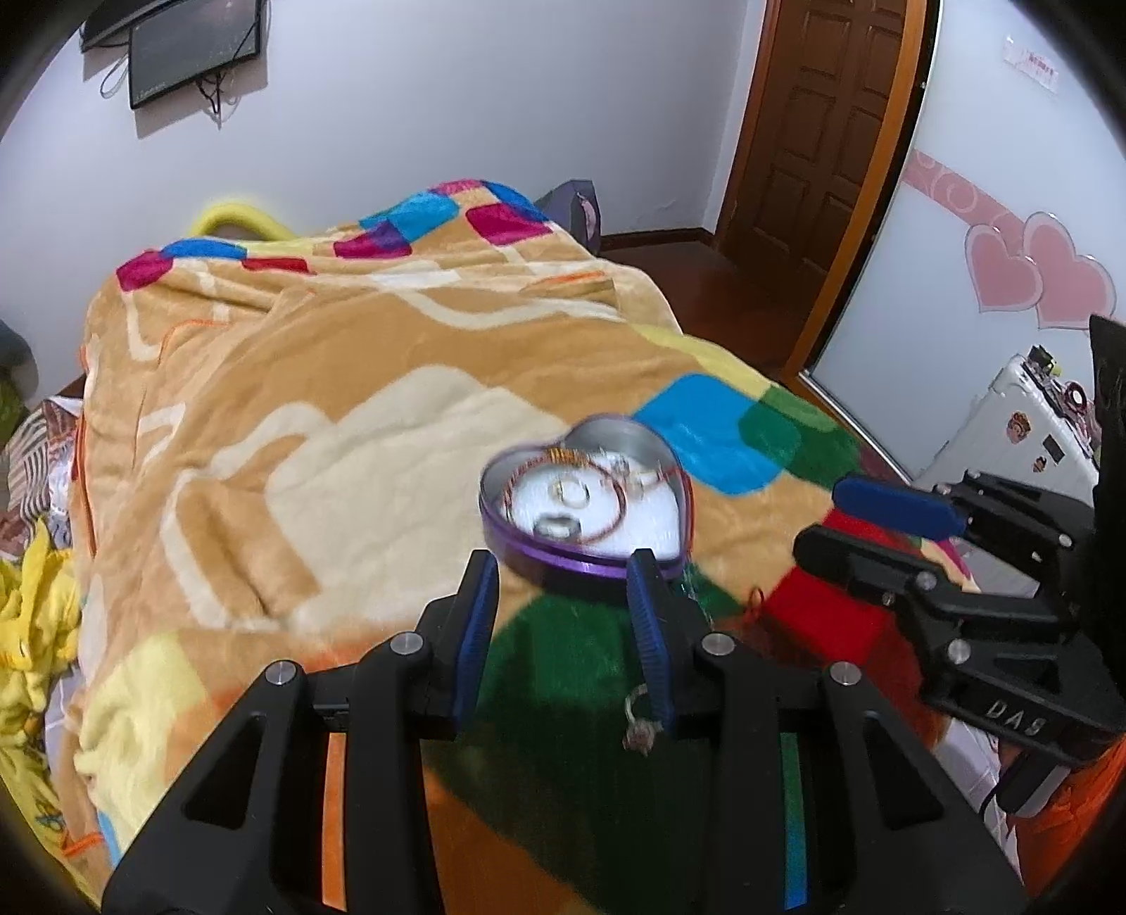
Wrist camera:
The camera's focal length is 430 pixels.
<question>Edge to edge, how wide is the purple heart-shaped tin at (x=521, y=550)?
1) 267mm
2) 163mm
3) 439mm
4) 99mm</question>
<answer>4)</answer>
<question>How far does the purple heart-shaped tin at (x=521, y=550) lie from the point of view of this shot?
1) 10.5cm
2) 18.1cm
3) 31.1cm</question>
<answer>2)</answer>
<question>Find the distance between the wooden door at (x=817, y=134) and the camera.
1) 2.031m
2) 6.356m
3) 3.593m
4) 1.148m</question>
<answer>4)</answer>
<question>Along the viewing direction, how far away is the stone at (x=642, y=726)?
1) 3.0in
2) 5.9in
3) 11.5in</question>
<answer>2)</answer>
